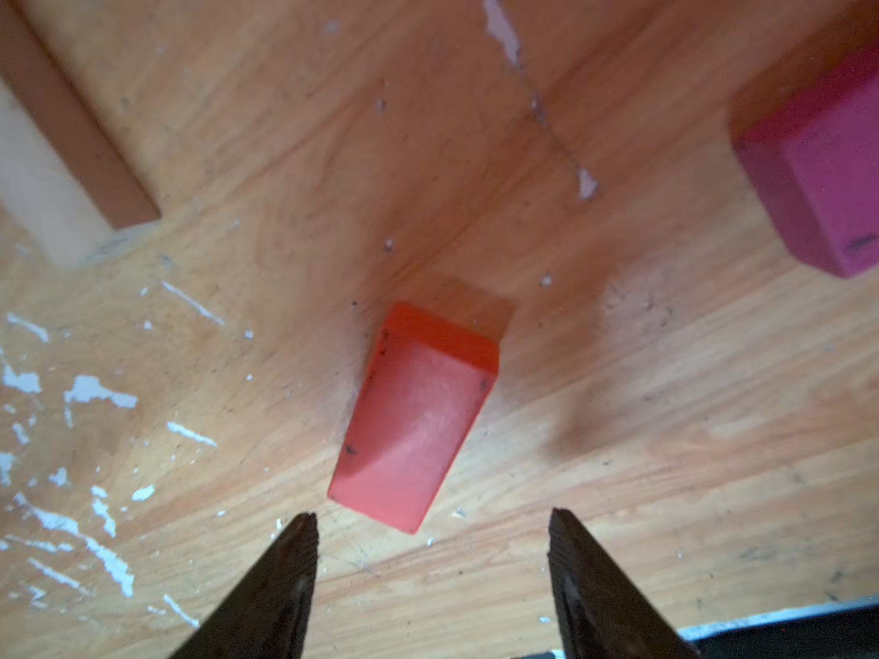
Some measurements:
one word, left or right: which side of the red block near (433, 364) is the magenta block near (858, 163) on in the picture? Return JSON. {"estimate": "right"}
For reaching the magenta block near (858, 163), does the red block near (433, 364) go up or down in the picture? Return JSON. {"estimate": "up"}
